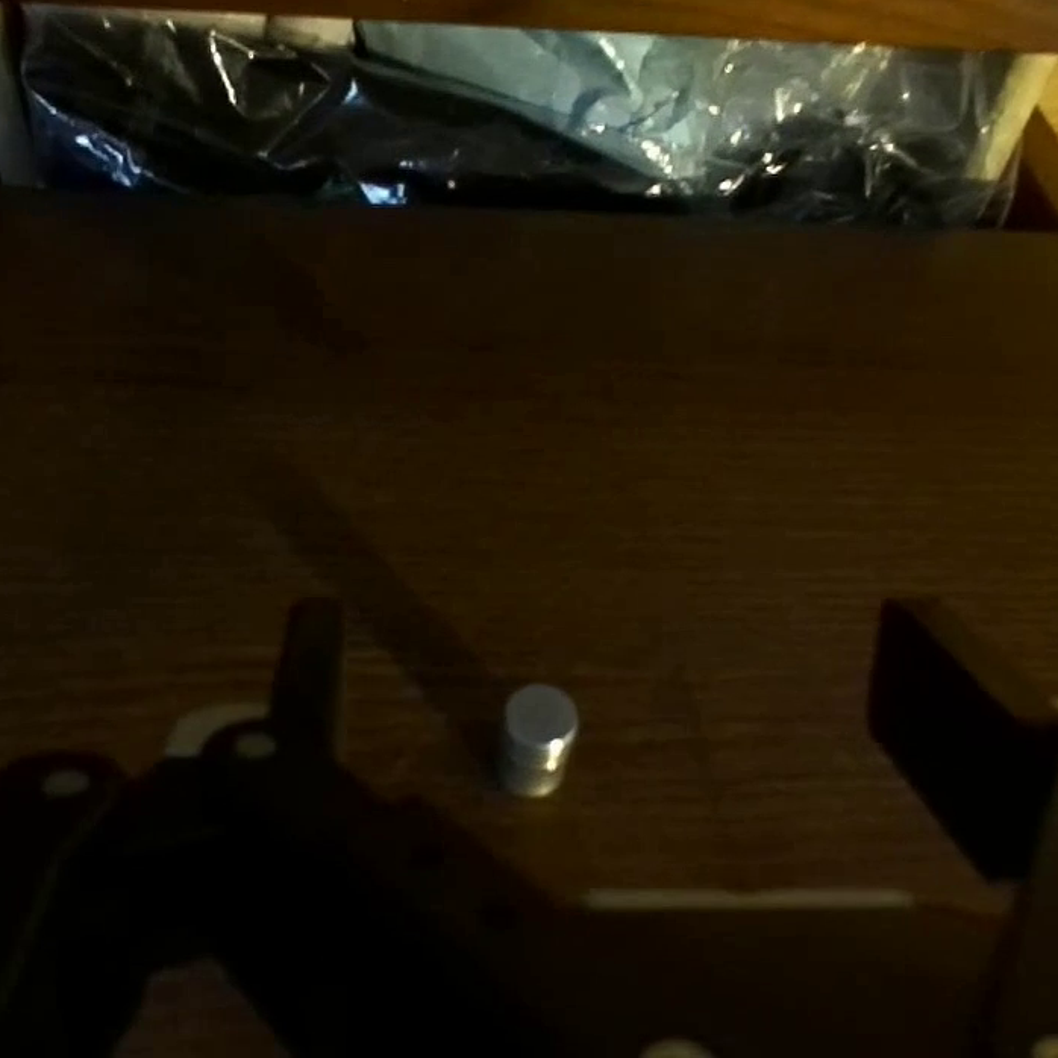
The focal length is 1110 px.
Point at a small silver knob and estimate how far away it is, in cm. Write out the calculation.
Location: (541, 735)
Endpoints: (499, 737), (572, 745)
Size in pixels = √((572 − 499)² + (745 − 737)²) = 73 px
Actual size ≈ 1.2 cm
Distance = focal length × actual size ÷ size in pixels = 1110 × 1.2 ÷ 73 = 18.2 cm
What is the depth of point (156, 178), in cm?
31.2
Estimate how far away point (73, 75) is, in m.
0.303
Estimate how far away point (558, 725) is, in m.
0.176
